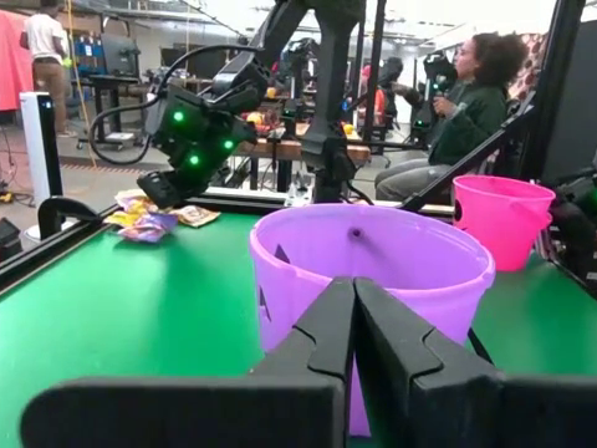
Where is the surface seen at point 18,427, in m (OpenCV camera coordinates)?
(-0.200, 0.145, 0.294)

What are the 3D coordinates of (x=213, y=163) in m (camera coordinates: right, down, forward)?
(-0.127, -0.091, 0.614)

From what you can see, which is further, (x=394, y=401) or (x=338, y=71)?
(x=338, y=71)

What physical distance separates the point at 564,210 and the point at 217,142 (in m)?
0.496

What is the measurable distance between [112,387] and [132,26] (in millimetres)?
5297

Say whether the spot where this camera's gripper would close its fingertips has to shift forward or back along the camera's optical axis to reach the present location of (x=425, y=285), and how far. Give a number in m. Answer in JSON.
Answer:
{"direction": "forward", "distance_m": 0.244}

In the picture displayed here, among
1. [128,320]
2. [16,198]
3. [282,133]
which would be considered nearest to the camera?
[128,320]

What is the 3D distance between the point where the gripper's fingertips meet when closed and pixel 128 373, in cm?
31.1

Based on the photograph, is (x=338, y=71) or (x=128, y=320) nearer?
(x=128, y=320)

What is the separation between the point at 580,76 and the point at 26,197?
185.56 inches

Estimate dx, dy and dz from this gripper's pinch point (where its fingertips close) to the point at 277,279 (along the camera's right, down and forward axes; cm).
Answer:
(-2.9, 1.5, 14.4)

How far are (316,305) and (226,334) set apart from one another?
0.347m

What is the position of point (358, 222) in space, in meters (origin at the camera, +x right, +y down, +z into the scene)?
(0.058, -0.002, 0.381)

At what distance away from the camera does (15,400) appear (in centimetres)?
31.8

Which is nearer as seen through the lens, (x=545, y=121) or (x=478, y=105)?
(x=545, y=121)

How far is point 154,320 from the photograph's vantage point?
0.428m

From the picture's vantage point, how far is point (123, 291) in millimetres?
481

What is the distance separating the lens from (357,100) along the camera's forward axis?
1.973m

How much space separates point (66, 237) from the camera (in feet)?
1.954

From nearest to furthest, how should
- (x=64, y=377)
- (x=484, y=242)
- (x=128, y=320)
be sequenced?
(x=64, y=377) → (x=128, y=320) → (x=484, y=242)

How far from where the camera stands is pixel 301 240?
36.7cm

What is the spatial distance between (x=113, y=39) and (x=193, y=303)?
480.8 centimetres

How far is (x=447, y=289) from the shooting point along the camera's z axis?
223 mm

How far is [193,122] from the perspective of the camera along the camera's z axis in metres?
0.556

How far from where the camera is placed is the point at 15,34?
3.489m

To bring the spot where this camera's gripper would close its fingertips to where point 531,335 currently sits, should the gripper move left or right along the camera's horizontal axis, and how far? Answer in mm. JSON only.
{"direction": "right", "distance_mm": 241}

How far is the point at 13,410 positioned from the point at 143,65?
196.88 inches
